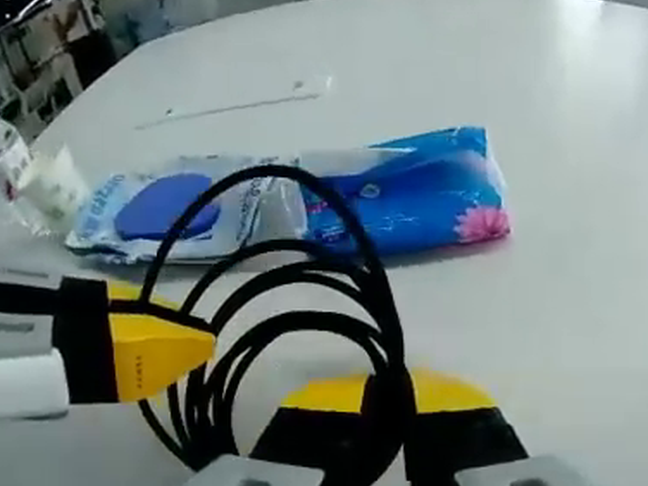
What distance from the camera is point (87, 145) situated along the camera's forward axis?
1.648 feet

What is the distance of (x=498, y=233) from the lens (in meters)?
0.22

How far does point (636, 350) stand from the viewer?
149mm

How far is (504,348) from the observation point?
17.9 cm

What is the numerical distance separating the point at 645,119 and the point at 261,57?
579 millimetres

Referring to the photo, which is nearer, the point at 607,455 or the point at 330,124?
the point at 607,455

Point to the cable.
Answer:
(299, 300)

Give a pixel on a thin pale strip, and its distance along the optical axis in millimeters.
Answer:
(238, 105), 440 millimeters

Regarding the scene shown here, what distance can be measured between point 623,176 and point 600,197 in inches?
1.77

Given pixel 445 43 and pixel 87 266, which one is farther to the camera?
pixel 445 43

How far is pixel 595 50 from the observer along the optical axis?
40.0cm

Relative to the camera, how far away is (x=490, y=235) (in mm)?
218

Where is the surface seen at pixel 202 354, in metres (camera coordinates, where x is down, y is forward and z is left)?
(0.043, 0.130, 0.047)

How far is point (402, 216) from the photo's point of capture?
0.744 feet

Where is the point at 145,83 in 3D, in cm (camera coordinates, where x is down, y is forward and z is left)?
(-31.4, 64.0, 38.3)

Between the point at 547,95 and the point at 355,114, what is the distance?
221 mm

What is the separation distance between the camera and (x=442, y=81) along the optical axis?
1.261 ft

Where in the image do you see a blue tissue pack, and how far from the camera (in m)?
(423, 197), 0.230 m

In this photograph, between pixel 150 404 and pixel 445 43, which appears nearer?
pixel 150 404

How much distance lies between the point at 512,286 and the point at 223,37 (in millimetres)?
822
